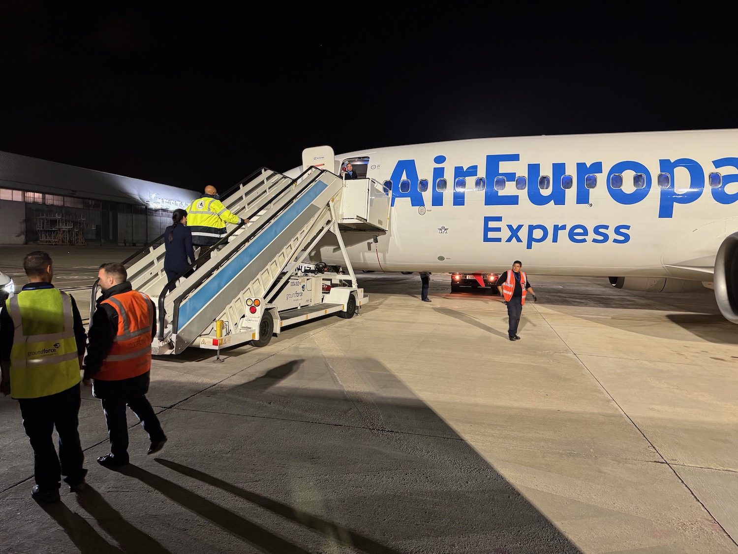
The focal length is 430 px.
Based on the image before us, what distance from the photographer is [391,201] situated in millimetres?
11812

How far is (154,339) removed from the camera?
19.4ft

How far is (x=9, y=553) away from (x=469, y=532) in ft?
9.59

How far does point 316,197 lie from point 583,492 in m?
7.67

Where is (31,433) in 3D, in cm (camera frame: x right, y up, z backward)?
(-245, -113, -313)

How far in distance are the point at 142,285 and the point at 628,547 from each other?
25.5ft

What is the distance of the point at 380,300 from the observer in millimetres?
14258

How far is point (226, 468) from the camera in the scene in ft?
12.1

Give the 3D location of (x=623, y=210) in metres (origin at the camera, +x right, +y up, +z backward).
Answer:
(6.02, 1.58, -10.20)

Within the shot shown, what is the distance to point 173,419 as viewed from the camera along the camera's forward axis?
4.68m

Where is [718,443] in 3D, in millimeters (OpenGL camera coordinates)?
(3503, -1674, -4328)

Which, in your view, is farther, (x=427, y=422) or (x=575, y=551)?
(x=427, y=422)

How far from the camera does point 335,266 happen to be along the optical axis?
1484 centimetres

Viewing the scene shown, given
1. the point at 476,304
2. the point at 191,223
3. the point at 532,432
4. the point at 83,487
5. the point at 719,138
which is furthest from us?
the point at 476,304

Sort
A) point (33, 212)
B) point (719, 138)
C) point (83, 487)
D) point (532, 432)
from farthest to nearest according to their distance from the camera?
point (33, 212)
point (719, 138)
point (532, 432)
point (83, 487)

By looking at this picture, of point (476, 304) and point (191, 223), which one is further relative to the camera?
point (476, 304)

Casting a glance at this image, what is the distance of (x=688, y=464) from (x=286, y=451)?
367 cm

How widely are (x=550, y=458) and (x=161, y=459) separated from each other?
3.52 meters

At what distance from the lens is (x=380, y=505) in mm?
3221

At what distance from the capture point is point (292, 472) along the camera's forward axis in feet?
12.0

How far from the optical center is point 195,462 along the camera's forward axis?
378cm

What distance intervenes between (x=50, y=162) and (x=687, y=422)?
2611 inches

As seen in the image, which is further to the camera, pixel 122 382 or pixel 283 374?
pixel 283 374
